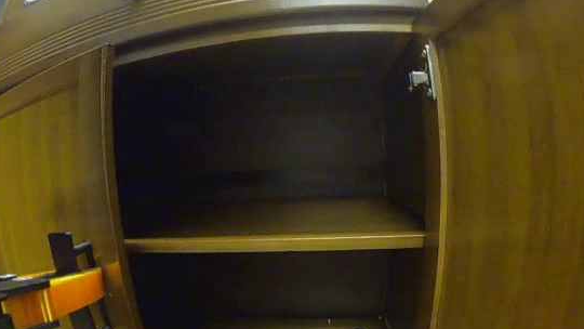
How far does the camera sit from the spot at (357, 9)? 0.277 m
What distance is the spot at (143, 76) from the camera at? 0.370 m
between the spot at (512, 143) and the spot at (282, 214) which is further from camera the spot at (282, 214)
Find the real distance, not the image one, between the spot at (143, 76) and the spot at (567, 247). 0.417 m
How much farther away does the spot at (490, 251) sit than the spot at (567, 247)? 0.071 m
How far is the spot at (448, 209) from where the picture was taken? 0.247 m
